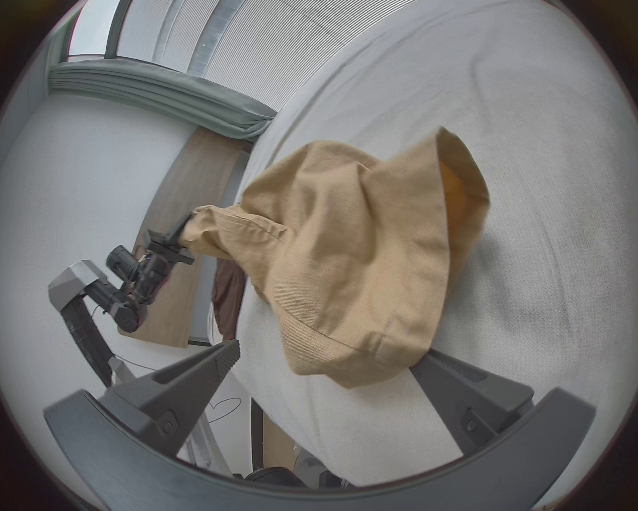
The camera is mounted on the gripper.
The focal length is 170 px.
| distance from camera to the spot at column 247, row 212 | 0.242 metres |
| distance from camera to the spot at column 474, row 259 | 0.100 metres |
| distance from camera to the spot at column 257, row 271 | 0.212 metres |
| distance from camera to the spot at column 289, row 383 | 0.214 metres |
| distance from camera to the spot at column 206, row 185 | 0.927 metres |
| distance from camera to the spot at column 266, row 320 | 0.306 metres |
